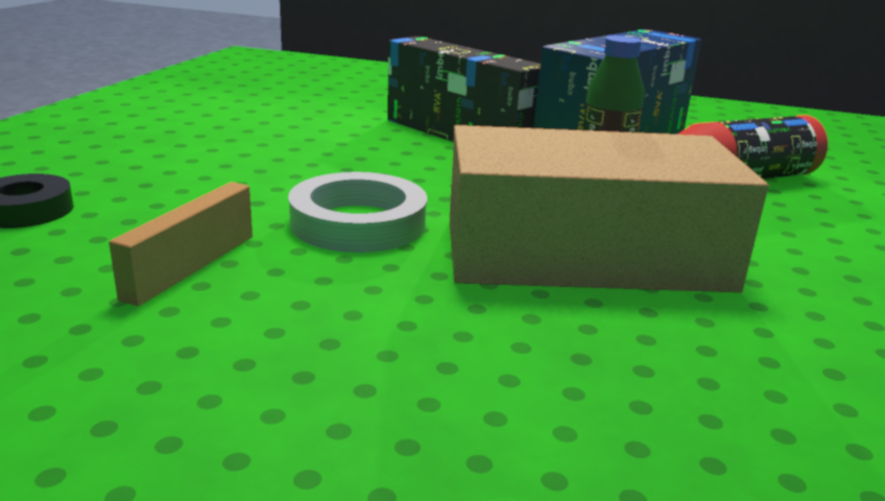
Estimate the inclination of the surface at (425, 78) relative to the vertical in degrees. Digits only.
0
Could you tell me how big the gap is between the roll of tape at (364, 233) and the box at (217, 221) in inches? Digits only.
1.2
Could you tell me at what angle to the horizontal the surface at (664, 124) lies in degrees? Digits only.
90
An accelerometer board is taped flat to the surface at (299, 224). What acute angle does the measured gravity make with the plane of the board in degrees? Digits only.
0
